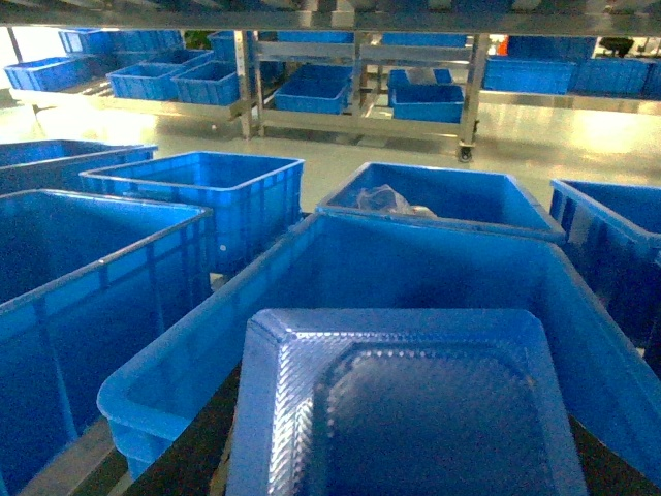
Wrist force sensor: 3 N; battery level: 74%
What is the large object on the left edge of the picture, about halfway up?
It is a blue plastic bin.
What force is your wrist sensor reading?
3 N.
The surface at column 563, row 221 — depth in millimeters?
859
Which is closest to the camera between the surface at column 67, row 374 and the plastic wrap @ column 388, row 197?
surface at column 67, row 374
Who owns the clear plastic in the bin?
I can't tell from the photo who owns it.
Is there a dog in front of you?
No, there isn't.
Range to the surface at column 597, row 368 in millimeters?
325
